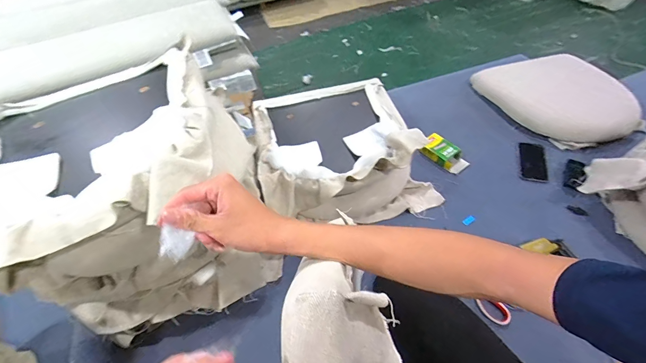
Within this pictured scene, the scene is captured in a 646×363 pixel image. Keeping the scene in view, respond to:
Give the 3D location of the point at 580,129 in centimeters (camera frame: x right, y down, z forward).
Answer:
(103.5, -21.1, 127.3)

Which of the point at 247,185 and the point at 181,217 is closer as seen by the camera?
the point at 181,217

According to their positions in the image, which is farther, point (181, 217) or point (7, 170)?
point (7, 170)

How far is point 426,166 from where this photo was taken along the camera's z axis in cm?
101.1

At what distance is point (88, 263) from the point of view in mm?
564

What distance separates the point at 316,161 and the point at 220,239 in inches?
21.41

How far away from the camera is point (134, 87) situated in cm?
76.9

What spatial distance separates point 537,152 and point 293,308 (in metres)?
1.020

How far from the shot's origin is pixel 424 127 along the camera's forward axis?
4.006 ft

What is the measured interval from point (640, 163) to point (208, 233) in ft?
3.107

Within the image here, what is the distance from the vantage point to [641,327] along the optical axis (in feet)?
0.825

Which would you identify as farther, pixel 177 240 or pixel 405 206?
pixel 405 206

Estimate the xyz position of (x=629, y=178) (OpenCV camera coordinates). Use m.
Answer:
(0.718, -0.007, 0.739)

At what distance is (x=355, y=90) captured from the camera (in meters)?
1.098

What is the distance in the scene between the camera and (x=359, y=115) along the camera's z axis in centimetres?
102.8

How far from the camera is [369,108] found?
3.403 ft

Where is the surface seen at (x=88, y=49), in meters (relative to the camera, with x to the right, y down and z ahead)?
(-1.031, -0.582, 1.435)

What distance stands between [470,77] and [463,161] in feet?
1.309

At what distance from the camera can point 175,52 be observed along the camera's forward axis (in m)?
0.760

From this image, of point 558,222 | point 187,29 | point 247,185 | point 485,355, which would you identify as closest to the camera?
point 485,355

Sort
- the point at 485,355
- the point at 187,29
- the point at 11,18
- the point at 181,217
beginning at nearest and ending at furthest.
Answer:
the point at 181,217, the point at 485,355, the point at 187,29, the point at 11,18

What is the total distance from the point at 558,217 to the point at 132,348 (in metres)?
1.139

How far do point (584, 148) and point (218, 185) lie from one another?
109.8cm
